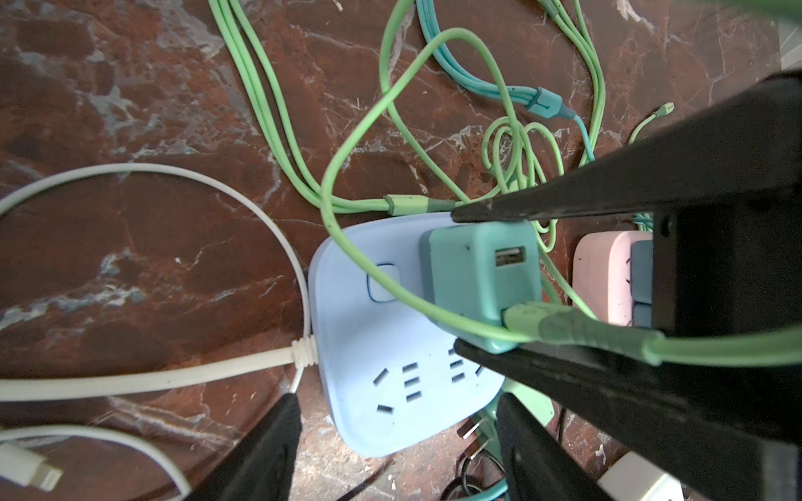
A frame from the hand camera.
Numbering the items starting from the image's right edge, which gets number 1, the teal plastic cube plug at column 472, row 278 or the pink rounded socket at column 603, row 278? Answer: the pink rounded socket
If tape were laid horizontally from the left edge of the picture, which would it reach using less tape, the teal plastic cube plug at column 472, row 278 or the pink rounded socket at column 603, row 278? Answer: the teal plastic cube plug
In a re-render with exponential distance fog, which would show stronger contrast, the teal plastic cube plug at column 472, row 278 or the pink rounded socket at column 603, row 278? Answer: the teal plastic cube plug
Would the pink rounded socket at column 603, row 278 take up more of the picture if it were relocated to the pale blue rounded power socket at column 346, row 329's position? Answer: yes
